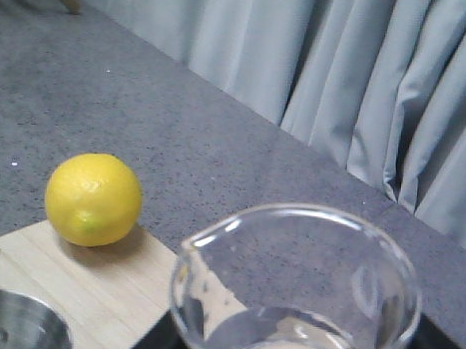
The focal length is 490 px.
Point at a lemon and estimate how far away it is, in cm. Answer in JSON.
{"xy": [92, 192], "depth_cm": 33.2}
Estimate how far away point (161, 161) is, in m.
0.538
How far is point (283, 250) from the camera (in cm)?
11.4
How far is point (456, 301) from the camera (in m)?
0.517
